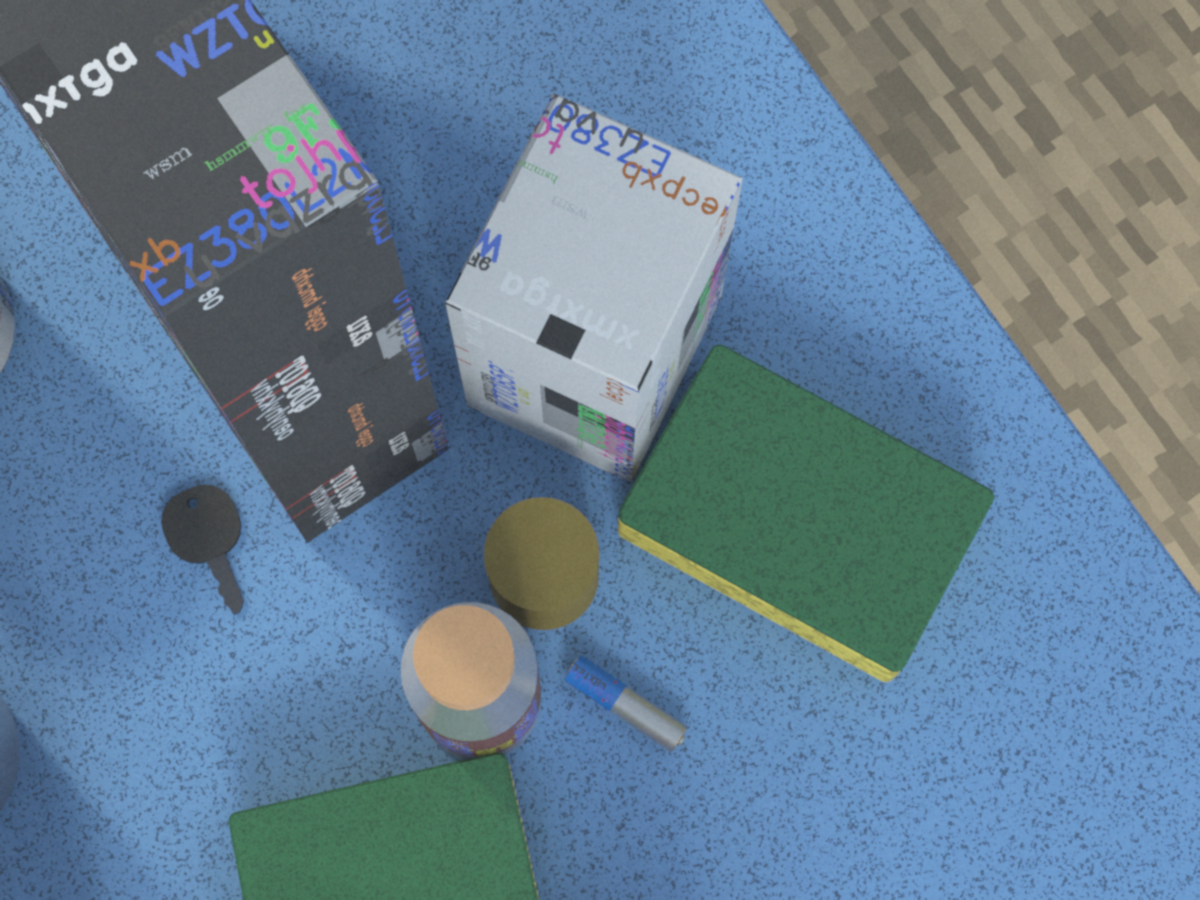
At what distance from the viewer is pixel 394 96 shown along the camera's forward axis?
2.769 feet

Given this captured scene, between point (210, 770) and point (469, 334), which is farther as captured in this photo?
point (210, 770)

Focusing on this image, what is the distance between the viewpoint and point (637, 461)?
0.80 m

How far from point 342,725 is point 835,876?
174 mm

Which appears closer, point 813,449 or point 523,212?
point 523,212

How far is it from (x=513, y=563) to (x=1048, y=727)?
19.2 cm

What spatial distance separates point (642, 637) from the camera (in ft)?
2.62

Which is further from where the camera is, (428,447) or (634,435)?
(428,447)

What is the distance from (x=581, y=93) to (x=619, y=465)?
14.5 cm

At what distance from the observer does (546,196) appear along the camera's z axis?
27.59 inches

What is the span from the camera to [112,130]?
0.55 meters

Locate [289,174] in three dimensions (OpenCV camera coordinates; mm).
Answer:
(-73, -65, 545)

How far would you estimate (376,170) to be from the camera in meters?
0.84

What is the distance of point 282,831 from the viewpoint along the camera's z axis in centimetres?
75.3

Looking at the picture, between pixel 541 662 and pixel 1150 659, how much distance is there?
0.21 metres

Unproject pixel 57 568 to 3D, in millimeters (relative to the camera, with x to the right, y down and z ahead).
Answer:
(-188, 41, 804)

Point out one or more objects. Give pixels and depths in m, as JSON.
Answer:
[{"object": "battery", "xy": [626, 703], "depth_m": 0.783}, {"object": "key", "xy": [206, 535], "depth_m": 0.803}]

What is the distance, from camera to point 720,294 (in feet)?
2.67
